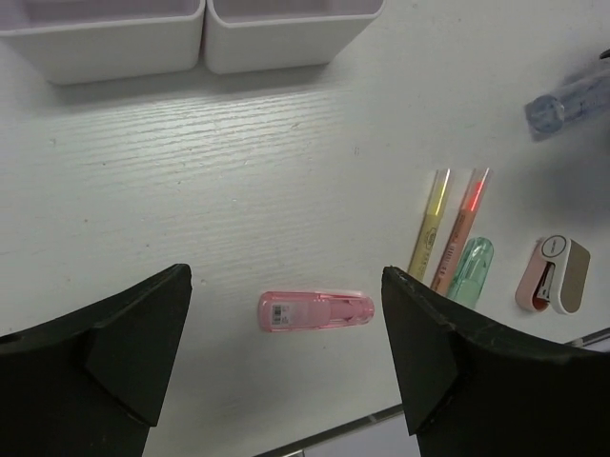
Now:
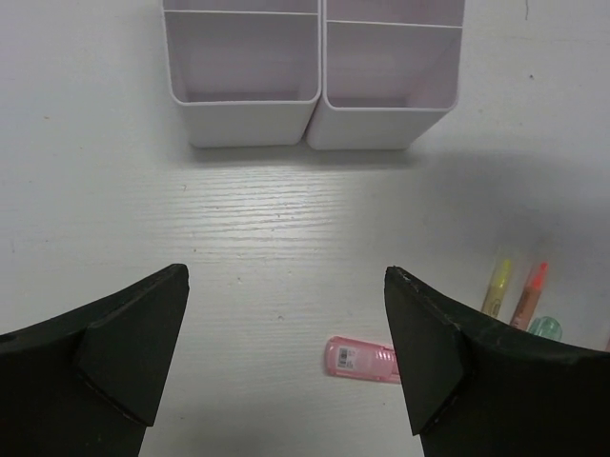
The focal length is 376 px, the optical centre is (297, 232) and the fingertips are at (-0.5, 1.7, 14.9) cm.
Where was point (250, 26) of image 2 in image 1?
out of view
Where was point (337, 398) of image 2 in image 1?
[275, 353]
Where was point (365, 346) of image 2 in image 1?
[300, 297]
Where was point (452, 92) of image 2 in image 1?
out of view
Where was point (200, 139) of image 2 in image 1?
[60, 77]
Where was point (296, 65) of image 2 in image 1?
out of view
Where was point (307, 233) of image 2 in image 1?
[222, 181]
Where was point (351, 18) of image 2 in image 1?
out of view
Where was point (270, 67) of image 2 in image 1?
out of view
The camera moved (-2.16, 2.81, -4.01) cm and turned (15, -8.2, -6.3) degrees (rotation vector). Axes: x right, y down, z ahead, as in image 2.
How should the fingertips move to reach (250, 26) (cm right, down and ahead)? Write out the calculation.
Same point in image 1: out of view, so can't triangulate
Estimated depth: about 23.0 cm
Right of the camera: about -2.9 cm
Down from the camera: about -12.8 cm
Offset = (right, down, depth) - fingertips = (-2.9, -12.8, 23.0) - (-0.5, 1.7, 14.9) = (-2.4, -14.5, 8.1) cm
Between the fingers? no
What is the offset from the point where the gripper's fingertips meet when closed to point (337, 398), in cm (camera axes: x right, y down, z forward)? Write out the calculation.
Same point in image 1: (275, 353)
Lens distortion: small
Corrected for the turn = (275, 353) rotated by (-15, 8.2, 6.3) degrees = (309, 474)
Parallax in y = 474 - 398 = 76 px
Pixels from centre = 474 - 232 = 242 px
Depth = (focal length * move down - pixels from centre * move ahead) / parallax = (376 * 2.81 - 242 * (-4.01)) / 76 = (1056.56 - (-970.42)) / 76 = 2026.98 / 76 = 26.7 cm
Right of the camera = (x - centre x) * depth / focal length = (337 - 297) * 26.7 / 376 = 2.8 cm
Down from the camera = (y - centre y) * depth / focal length = (398 - 232) * 26.7 / 376 = 11.8 cm
Offset = (right, down, depth) - fingertips = (2.8, 11.8, 26.7) - (-0.5, 1.7, 14.9) = (3.3, 10.1, 11.8) cm
Between the fingers? no
